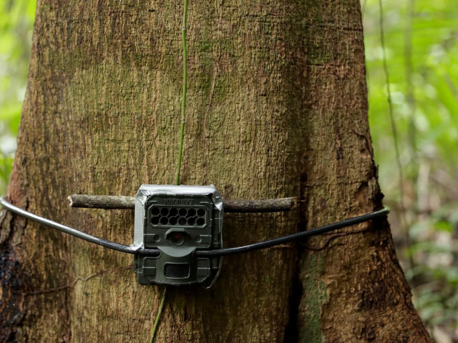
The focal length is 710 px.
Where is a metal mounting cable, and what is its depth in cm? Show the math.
Location: (198, 253)
Endpoints: (2, 205), (383, 215)
Span in pixels = sqrt((383 - 2)^2 + (215 - 205)^2) = 381 px
Physical span ≈ 44.6 cm
Distance from the camera = focal length * physical span / span in pixels = 710 * 44.6 / 381 = 83.1 cm
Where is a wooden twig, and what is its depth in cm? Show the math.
Location: (228, 203)
Endpoints: (67, 199), (297, 205)
Span in pixels = sqrt((297 - 67)^2 + (205 - 199)^2) = 230 px
Physical span ≈ 25.9 cm
Distance from the camera = focal length * physical span / span in pixels = 710 * 25.9 / 230 = 80.0 cm
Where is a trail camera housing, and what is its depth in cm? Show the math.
Location: (177, 234)
Endpoints: (174, 284), (180, 186)
Span in pixels = sqrt((180 - 174)^2 + (284 - 186)^2) = 98 px
Physical span ≈ 10.9 cm
Distance from the camera = focal length * physical span / span in pixels = 710 * 10.9 / 98 = 79.0 cm
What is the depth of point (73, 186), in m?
0.87
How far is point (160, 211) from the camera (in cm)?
79.1
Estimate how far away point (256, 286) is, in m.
0.84
